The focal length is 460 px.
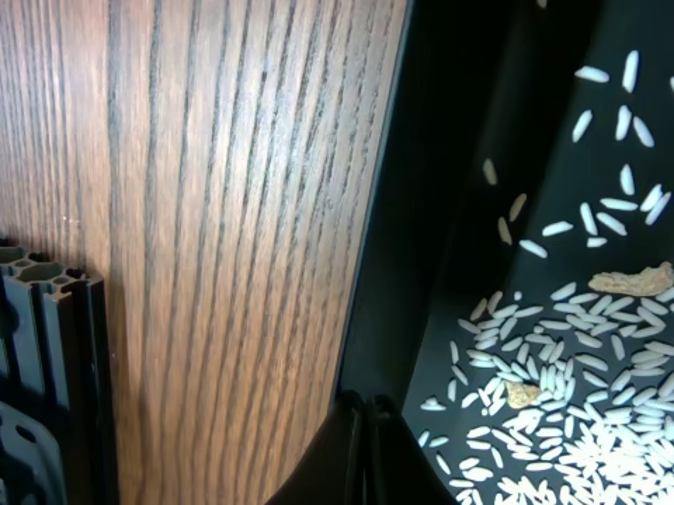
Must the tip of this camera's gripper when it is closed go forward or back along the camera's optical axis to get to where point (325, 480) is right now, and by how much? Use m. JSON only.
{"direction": "back", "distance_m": 0.035}

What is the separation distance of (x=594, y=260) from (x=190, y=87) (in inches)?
4.62

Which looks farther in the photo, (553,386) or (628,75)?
(553,386)

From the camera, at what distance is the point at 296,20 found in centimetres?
11.4

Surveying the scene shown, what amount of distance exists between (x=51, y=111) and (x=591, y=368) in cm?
18.6

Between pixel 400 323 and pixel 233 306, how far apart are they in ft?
0.20

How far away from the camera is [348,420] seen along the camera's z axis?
0.258 feet

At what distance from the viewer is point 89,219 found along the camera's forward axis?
17.1cm

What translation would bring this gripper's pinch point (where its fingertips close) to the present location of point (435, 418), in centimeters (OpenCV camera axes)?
(2.4, 1.6, 3.9)

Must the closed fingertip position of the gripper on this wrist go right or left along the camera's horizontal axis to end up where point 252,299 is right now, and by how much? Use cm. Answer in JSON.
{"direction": "left", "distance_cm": 3.3}

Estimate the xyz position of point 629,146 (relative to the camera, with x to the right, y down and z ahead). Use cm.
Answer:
(6.1, -2.2, 9.1)

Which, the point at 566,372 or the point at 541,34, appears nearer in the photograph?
the point at 541,34

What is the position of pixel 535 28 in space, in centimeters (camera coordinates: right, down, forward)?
(4.1, -4.7, 9.2)

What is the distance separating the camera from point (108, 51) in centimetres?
14.2

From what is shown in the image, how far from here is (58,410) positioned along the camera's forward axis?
0.18 m

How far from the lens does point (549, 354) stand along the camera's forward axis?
0.11 metres

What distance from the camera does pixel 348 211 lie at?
12.5 centimetres

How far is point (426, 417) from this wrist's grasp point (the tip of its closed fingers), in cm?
4.9

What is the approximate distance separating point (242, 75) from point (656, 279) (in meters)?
0.11

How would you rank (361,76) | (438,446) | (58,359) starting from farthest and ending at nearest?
1. (58,359)
2. (438,446)
3. (361,76)

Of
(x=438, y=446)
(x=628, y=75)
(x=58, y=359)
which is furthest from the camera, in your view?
(x=58, y=359)

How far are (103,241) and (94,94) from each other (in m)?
0.05

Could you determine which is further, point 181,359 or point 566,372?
point 181,359

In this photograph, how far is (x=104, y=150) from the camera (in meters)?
0.16

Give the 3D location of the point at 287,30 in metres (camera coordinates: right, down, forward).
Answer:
(-0.012, -0.056, 0.116)

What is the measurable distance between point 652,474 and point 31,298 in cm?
20.3

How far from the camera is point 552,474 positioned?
12.3 centimetres
